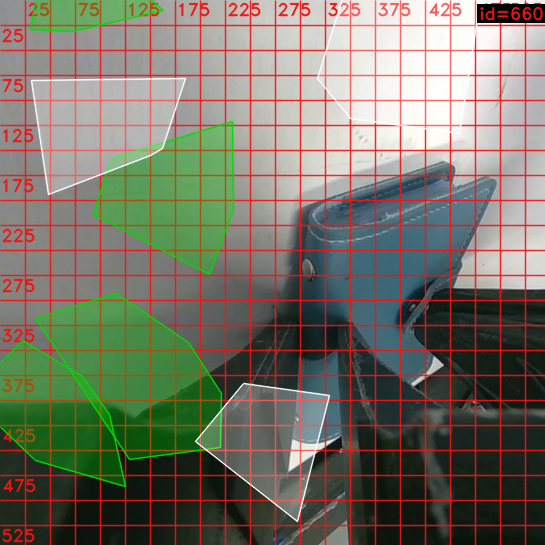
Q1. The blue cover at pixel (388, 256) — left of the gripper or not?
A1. no

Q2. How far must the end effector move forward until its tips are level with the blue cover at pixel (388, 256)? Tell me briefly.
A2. 0.5 inches from the fingertips.

